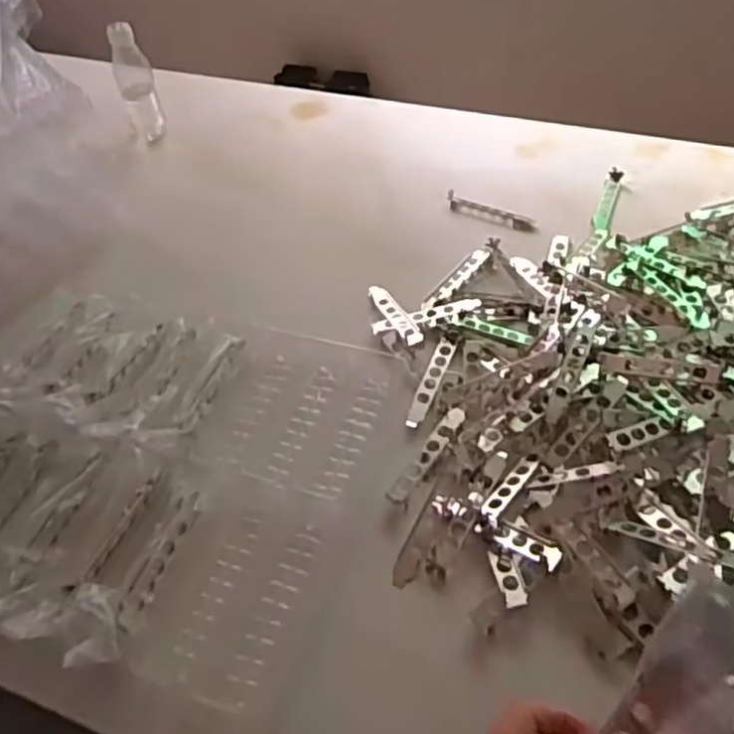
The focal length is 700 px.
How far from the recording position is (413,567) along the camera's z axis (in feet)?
1.96

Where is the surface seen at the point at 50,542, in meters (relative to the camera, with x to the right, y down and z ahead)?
(-0.264, 0.142, 0.627)

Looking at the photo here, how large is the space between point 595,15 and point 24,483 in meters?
1.61

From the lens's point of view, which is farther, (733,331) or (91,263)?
(91,263)

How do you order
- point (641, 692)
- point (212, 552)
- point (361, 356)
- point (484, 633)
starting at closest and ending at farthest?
point (641, 692) < point (484, 633) < point (212, 552) < point (361, 356)

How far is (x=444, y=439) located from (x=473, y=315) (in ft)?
0.51

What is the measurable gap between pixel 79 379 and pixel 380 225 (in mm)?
408

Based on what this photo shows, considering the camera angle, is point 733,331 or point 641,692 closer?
point 641,692

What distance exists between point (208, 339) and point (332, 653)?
34.2 cm

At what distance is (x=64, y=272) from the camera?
0.92 meters

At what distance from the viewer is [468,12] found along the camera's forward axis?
1.64 m

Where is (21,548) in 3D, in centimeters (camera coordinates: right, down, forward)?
(-28.1, 14.3, 61.4)

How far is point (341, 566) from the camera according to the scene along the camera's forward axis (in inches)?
23.55

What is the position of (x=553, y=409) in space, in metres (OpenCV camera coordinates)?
(0.175, 0.035, 0.653)

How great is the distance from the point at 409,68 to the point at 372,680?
1.63m

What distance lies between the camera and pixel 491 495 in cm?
61.6

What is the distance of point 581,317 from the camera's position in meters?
0.72

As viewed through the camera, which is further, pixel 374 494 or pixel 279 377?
pixel 279 377

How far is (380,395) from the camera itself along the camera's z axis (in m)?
0.69

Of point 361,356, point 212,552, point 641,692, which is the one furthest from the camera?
point 361,356

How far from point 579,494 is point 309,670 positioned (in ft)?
0.83

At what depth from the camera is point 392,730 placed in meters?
0.56

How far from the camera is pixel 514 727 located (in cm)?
42.3
